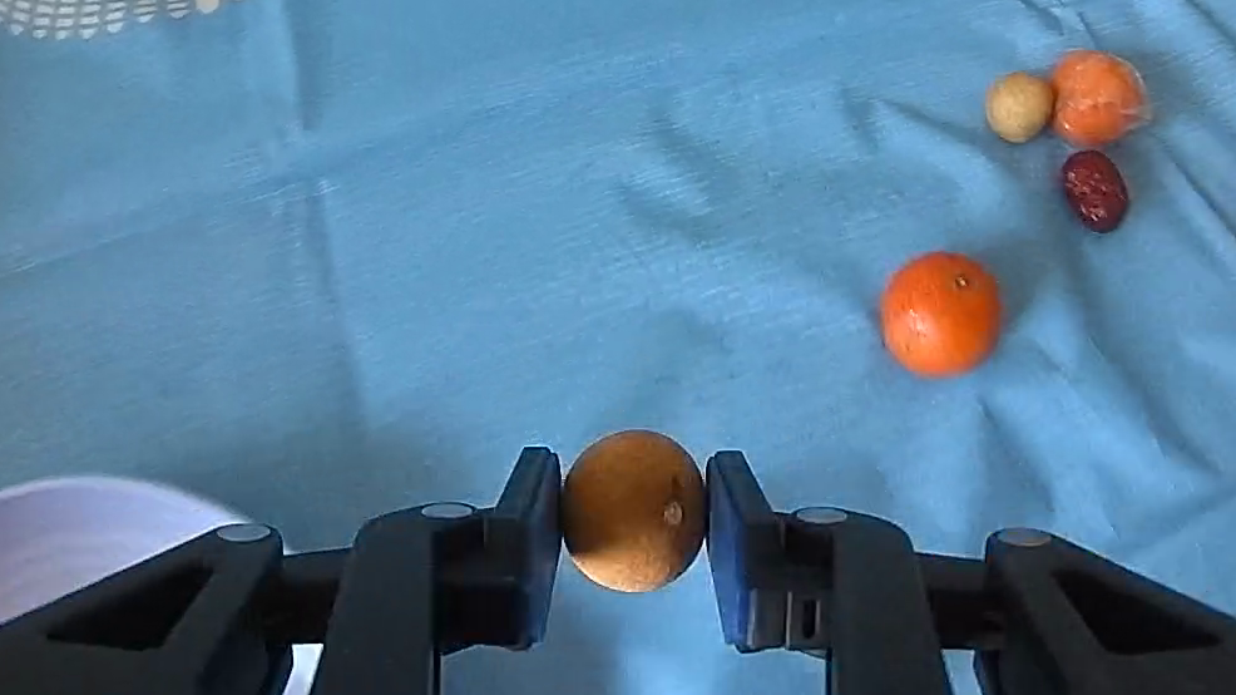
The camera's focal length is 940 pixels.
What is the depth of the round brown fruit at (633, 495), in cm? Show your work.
Physical size ~ 2.4 cm
Edges: (633, 430), (633, 591)
Size in pixels = 591 - 430 = 161 px
Distance from the camera = focal length * physical size / size in pixels = 940 * 2.4 / 161 = 14.0 cm
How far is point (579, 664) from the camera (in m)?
0.224
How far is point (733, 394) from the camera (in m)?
0.269
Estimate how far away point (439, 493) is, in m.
0.252
